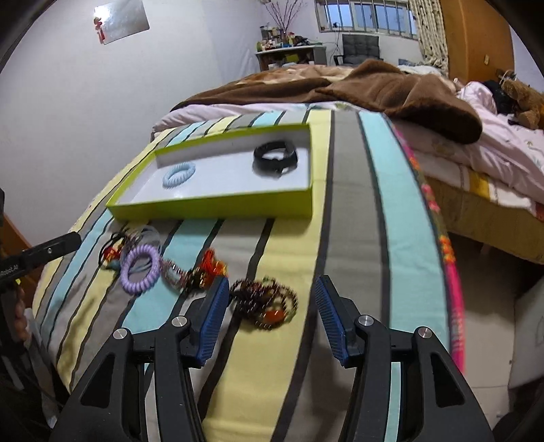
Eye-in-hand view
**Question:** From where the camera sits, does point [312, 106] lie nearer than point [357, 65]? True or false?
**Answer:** True.

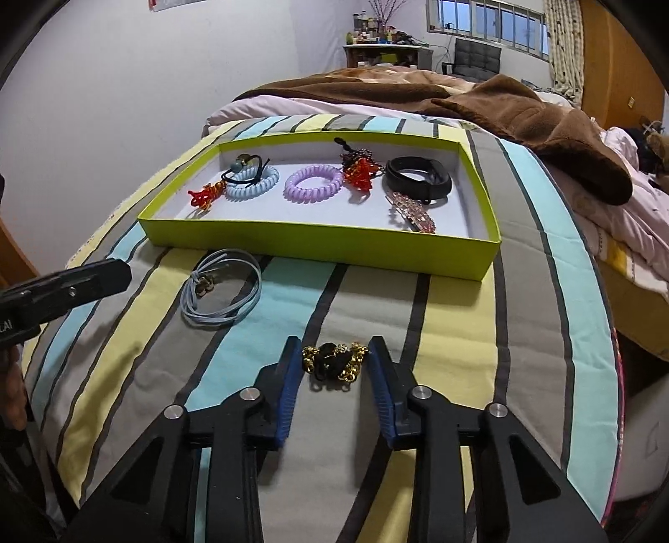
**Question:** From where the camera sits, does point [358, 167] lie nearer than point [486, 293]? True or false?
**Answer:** False.

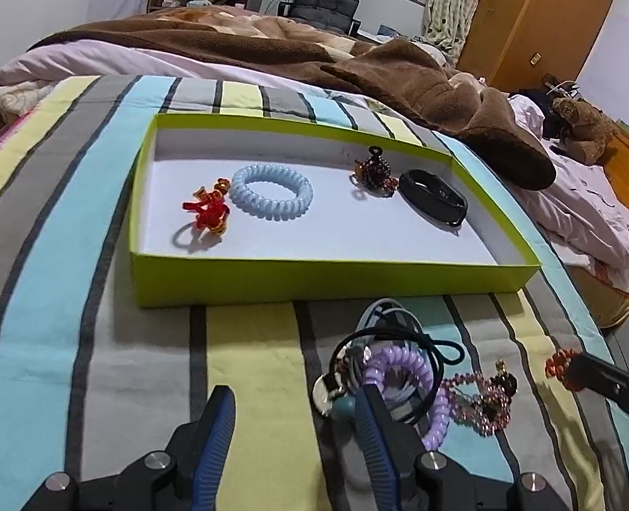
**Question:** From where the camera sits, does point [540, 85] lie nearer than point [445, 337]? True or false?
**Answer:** False.

